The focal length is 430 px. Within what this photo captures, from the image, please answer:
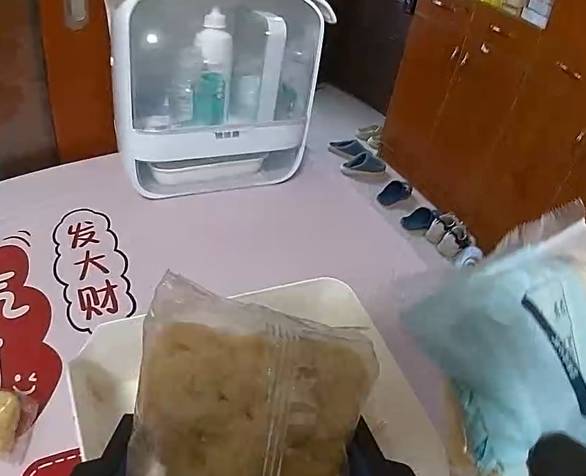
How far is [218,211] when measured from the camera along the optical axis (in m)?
0.564

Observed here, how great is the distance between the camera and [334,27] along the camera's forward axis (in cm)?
303.1

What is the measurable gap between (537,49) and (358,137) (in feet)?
4.212

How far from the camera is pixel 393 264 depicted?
0.544 metres

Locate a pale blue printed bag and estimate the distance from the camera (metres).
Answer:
[544, 375], 0.102 metres

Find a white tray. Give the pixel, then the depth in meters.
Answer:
(115, 375), 0.332 meters

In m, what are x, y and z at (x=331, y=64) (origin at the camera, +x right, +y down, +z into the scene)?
(0.332, -1.387, 3.187)

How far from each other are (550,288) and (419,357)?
0.352 metres

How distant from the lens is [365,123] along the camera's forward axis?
2.745 metres

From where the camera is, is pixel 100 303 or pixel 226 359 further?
pixel 100 303

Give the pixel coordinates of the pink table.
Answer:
(226, 244)

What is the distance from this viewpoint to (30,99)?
1.804 feet

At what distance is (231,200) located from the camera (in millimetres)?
589

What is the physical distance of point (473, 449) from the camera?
0.341 feet

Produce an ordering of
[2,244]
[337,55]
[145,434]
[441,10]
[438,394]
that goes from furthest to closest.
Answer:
[337,55]
[441,10]
[2,244]
[438,394]
[145,434]

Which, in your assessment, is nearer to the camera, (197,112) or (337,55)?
(197,112)

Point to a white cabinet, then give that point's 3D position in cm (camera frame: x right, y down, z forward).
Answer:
[215, 85], at (-9.2, -19.9, 51.7)

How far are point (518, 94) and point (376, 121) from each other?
1322 millimetres

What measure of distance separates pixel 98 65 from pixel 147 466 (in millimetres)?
627

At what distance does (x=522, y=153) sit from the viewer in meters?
1.584

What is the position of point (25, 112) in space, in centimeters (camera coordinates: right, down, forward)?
(-41.0, -22.1, 56.0)
